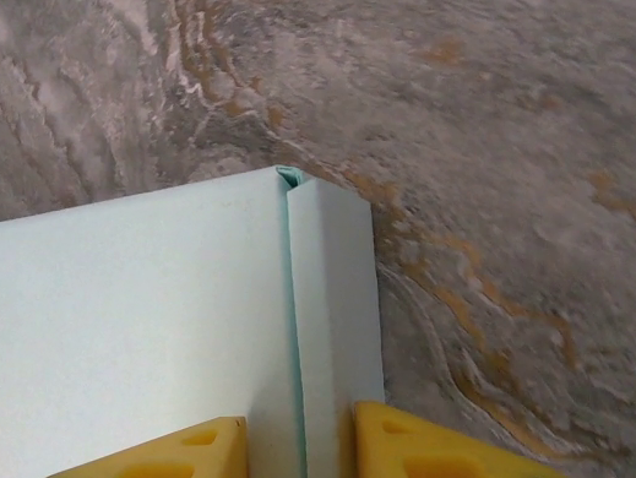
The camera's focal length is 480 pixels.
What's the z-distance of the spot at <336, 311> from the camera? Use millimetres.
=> 91 mm
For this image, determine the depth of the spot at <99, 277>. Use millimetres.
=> 110 mm
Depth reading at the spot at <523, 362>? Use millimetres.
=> 110 mm
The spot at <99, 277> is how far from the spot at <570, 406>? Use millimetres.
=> 110 mm
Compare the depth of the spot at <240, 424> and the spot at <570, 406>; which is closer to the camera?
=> the spot at <240, 424>
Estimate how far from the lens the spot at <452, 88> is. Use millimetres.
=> 119 mm
